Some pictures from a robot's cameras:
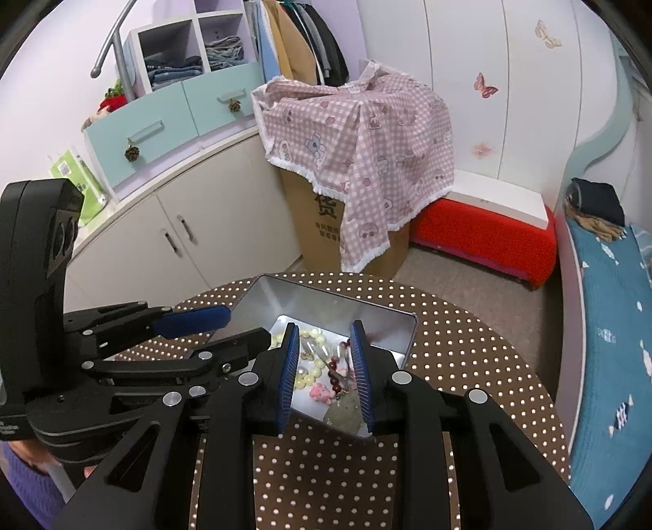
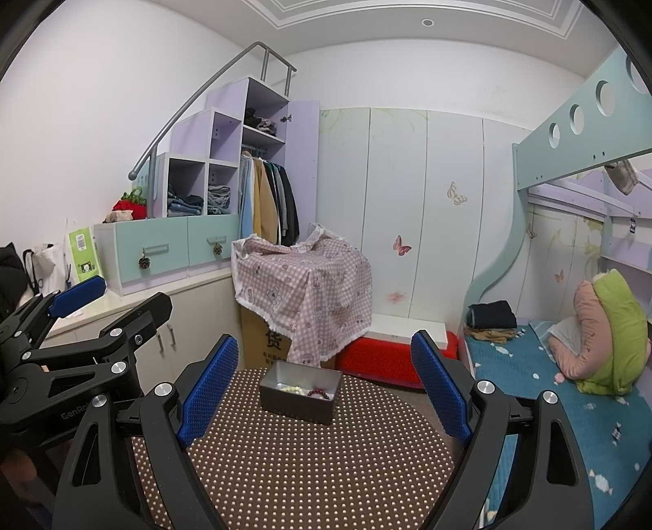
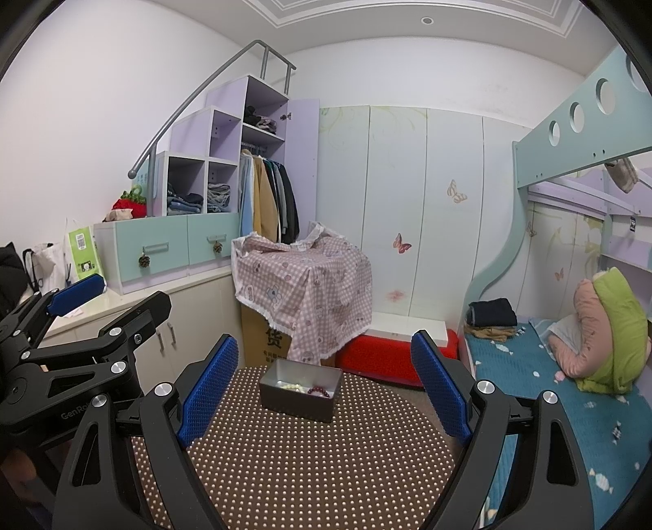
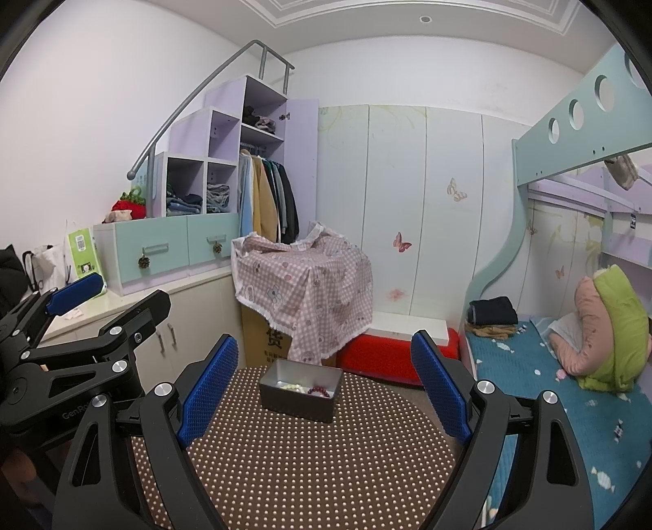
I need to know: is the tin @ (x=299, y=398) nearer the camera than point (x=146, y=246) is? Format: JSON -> {"answer": true}
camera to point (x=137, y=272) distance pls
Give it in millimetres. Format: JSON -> {"answer_mm": 843}
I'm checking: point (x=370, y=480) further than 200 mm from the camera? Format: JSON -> {"answer": true}
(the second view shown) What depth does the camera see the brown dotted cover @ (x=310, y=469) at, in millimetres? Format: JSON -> {"answer_mm": 309}
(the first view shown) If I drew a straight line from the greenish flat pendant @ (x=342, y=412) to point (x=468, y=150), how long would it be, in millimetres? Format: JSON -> {"answer_mm": 1396}
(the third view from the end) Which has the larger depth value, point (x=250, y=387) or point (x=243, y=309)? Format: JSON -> {"answer": "point (x=243, y=309)"}
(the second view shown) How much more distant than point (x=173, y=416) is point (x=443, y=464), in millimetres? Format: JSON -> {"answer_mm": 226}
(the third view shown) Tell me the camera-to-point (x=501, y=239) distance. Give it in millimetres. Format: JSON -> {"answer_mm": 1345}
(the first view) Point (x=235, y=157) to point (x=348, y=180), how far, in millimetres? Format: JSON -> {"answer_mm": 431}
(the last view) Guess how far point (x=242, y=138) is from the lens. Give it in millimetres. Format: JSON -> {"answer_mm": 1487}
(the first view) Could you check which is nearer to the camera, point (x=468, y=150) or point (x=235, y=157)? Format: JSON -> {"answer": "point (x=235, y=157)"}
